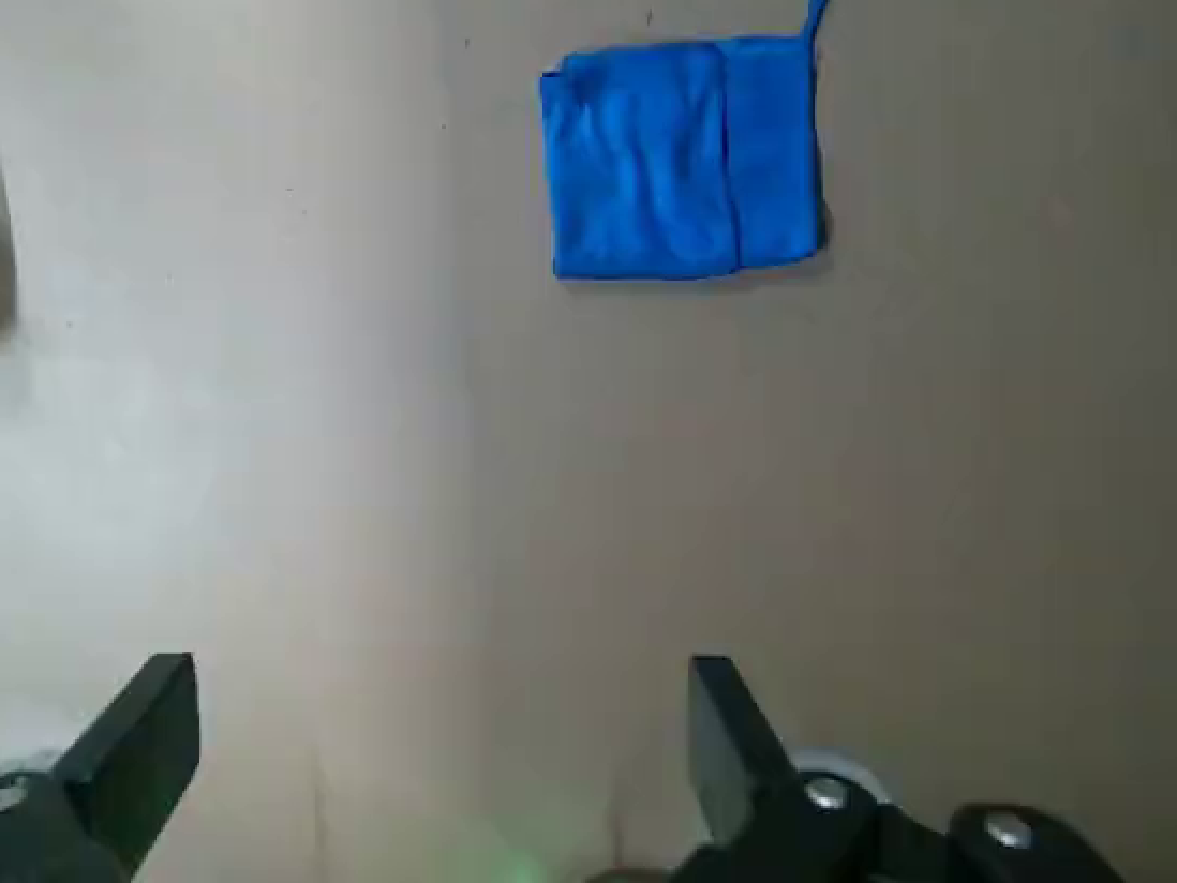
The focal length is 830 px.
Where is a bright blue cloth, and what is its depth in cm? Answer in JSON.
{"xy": [678, 144], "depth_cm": 53.0}
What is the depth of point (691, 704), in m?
0.134
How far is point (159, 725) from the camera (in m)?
0.124
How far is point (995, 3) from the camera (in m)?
0.504
